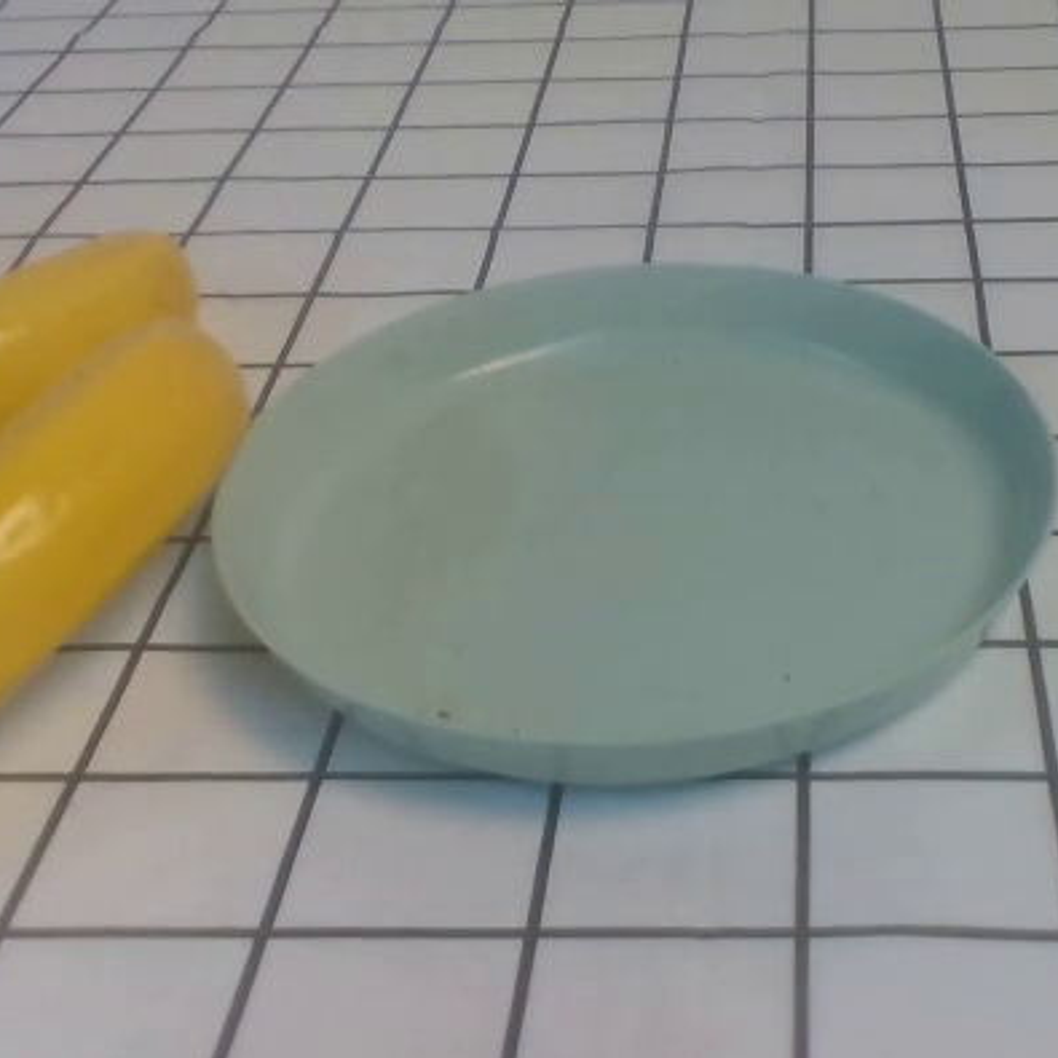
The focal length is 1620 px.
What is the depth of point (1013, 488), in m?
0.386
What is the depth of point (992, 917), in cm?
30.1
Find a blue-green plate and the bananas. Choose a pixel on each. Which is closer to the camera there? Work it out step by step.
Blue-green plate: pixel (644, 510), depth ≈ 39.5 cm
Bananas: pixel (52, 510), depth ≈ 33.5 cm
Depths: 33.5 < 39.5
Closer to the camera: bananas
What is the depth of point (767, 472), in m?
0.405
